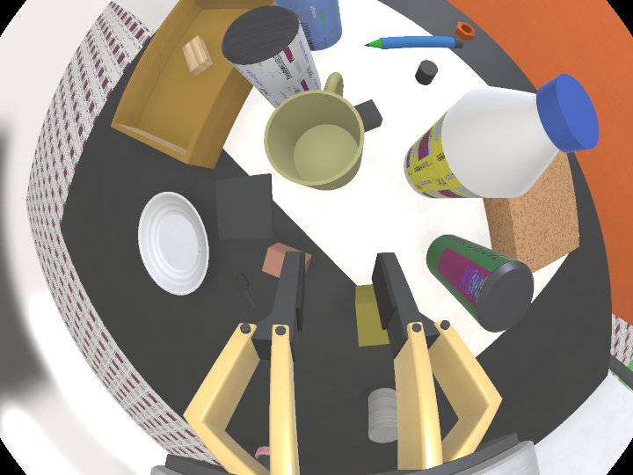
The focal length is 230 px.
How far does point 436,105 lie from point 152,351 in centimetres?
63.8

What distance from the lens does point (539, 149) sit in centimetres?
6.2

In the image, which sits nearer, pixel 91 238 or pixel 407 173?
pixel 407 173

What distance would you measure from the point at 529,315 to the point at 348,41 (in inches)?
18.05

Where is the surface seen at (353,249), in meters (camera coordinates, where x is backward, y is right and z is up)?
(-0.261, 0.042, -0.013)

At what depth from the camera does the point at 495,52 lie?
0.183 m

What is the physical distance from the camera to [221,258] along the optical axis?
292 millimetres

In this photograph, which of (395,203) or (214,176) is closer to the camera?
(395,203)

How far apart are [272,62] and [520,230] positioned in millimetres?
272

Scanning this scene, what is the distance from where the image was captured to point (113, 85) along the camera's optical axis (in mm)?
1190

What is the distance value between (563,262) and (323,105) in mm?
400

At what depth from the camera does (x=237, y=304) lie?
0.299 metres

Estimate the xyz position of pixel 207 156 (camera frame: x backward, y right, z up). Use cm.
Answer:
(-24.7, -13.1, 9.8)

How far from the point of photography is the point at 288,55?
0.138 meters

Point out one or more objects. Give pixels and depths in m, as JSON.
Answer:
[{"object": "cube", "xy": [369, 115], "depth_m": 0.212}, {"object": "bottle", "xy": [501, 140], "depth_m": 0.076}, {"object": "can", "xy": [482, 281], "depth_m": 0.123}, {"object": "block", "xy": [277, 259], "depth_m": 0.243}, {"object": "mug", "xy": [316, 137], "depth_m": 0.245}, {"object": "cap", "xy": [425, 72], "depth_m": 0.191}]

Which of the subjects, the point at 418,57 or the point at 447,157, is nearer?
the point at 447,157

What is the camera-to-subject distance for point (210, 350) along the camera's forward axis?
1.066ft

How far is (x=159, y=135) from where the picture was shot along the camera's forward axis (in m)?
0.279
